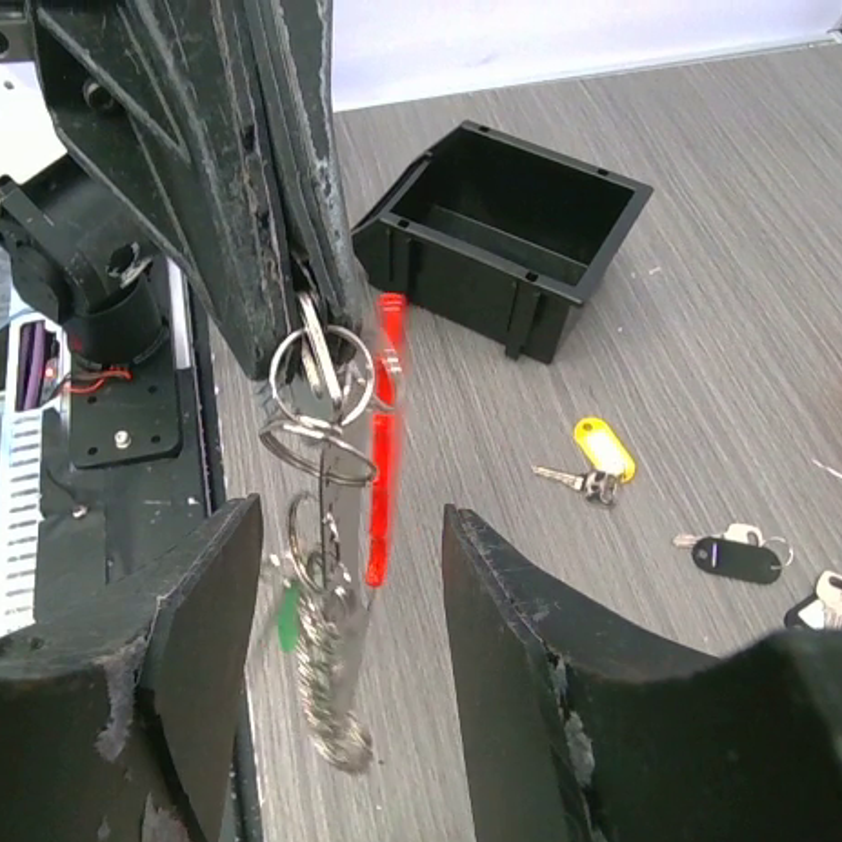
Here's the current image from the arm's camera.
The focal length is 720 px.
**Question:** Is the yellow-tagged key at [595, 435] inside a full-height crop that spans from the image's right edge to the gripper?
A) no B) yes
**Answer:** B)

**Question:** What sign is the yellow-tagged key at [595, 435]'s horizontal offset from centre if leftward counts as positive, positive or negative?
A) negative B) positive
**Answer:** A)

